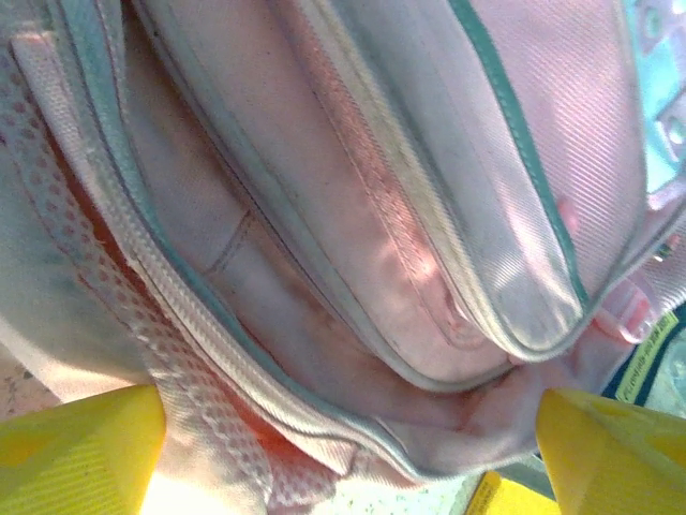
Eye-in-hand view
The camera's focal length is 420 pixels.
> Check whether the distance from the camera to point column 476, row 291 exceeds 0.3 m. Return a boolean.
false
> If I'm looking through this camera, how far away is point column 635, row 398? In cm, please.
34.0 cm
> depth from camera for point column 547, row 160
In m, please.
0.155 m
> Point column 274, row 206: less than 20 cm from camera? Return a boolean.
true
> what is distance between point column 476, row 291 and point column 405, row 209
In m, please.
0.034 m
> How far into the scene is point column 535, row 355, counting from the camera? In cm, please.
14.8 cm
